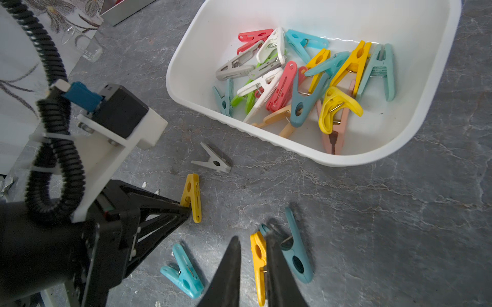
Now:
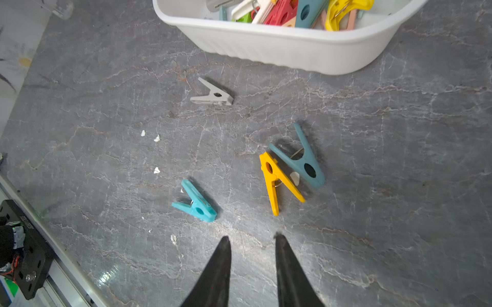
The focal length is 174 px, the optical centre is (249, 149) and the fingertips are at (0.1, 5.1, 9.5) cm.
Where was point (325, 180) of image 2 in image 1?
[312, 276]
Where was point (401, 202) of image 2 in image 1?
out of view
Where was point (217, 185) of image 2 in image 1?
[207, 255]
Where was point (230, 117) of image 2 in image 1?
[226, 185]
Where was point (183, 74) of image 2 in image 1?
[188, 133]
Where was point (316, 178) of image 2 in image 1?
[303, 274]
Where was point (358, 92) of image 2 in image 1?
[349, 185]
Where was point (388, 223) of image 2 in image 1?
out of view
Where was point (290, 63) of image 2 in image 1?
[285, 149]
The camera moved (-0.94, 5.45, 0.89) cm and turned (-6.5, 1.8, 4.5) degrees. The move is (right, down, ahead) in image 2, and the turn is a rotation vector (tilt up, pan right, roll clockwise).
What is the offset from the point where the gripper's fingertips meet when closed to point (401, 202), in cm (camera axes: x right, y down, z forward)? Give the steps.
Same point in image 1: out of view, so can't triangulate
Depth ~ 13.7 cm
Right of the camera ~ 12.0 cm
Down from the camera ~ 4.0 cm
From the fingertips = (right, down, depth) - fingertips = (12.0, 4.0, 13.7) - (0.1, 5.1, 9.5) = (11.9, -1.1, 4.2) cm
Between the fingers? no
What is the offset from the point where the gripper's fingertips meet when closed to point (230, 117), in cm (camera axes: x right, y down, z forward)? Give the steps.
Same point in image 1: (226, 185)
Lens distortion: small, but non-square pixels can throw off triangulation
Depth ~ 20.5 cm
Right of the camera ~ -2.2 cm
Down from the camera ~ -3.5 cm
From the fingertips = (right, down, depth) - fingertips = (-2.2, -3.5, 20.5) - (0.1, 5.1, 9.5) = (-2.3, -8.6, 11.0) cm
Between the fingers? no
